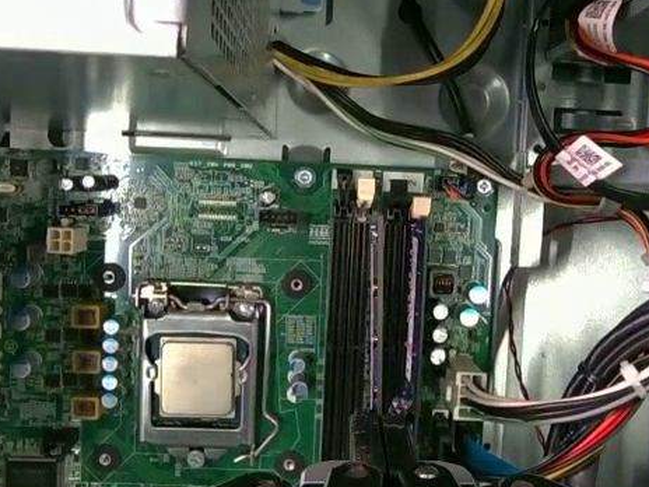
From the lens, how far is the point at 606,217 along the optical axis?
0.773 ft

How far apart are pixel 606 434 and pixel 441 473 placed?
0.314ft

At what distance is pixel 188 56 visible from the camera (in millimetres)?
83

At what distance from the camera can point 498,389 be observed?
0.241 m

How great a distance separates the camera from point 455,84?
0.744 ft

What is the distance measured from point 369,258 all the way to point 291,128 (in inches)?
2.50

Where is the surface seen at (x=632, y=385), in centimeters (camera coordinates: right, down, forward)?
(9.8, 4.5, 17.3)

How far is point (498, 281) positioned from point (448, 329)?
0.112ft

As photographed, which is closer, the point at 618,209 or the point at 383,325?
the point at 618,209

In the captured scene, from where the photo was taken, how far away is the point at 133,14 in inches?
3.11

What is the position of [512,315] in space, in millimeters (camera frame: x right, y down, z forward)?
(82, 31, 239)

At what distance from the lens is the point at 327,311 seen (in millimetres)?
225

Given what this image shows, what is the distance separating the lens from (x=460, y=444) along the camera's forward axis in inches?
8.86

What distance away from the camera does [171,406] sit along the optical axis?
226mm

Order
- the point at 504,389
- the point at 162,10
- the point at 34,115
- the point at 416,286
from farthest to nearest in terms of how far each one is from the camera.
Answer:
the point at 504,389, the point at 416,286, the point at 34,115, the point at 162,10

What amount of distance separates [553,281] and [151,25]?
21.2cm

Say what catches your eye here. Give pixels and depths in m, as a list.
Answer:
- ram (375, 307): 0.220 m
- seated stick (413, 293): 0.213 m

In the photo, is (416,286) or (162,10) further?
(416,286)
